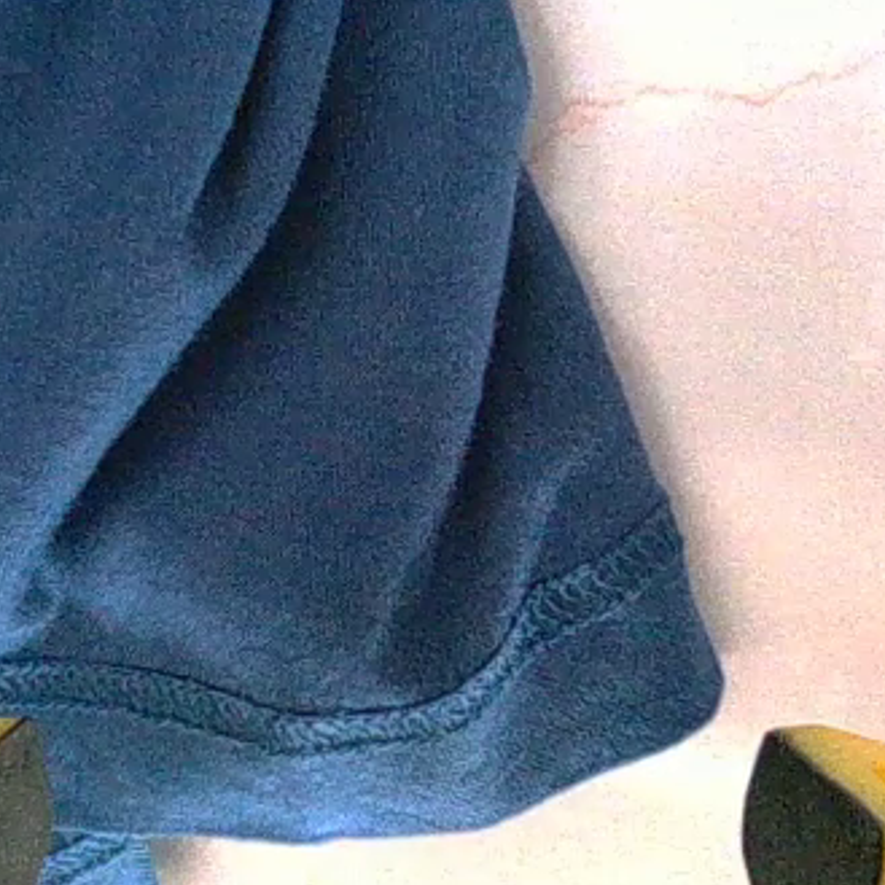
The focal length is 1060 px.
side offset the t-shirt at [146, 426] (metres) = left by 0.03
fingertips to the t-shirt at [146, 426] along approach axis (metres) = 0.04
